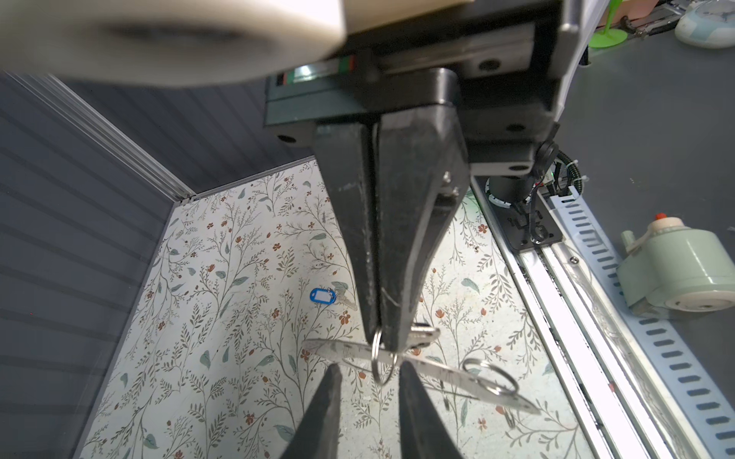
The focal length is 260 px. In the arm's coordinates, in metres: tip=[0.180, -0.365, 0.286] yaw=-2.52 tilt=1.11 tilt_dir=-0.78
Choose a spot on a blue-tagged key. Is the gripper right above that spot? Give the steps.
Blue-tagged key: pixel (322, 296)
Spot straight below the gripper: (438, 409)
Offset right in the picture ≈ -0.162 m
Offset up in the picture ≈ 0.149 m
Picture right, in the arm's axes = (cos(yaw), sin(yaw)) = (cos(-2.52), sin(-2.52)) = (-0.813, -0.582)
Picture up, in the arm's axes = (-sin(yaw), cos(yaw)) = (0.582, -0.813)
Move = offset right · picture right + offset up · picture up = -0.162 · (-0.813, -0.582) + 0.149 · (0.582, -0.813) = (0.218, -0.027) m
Target = tip + move = (0.180, -0.365) + (0.218, -0.027) = (0.398, -0.392) m
Distance to move = √(0.218² + (-0.027)²) = 0.220 m
Lined up (within 0.02 m)? 0.220 ≥ 0.02, so no
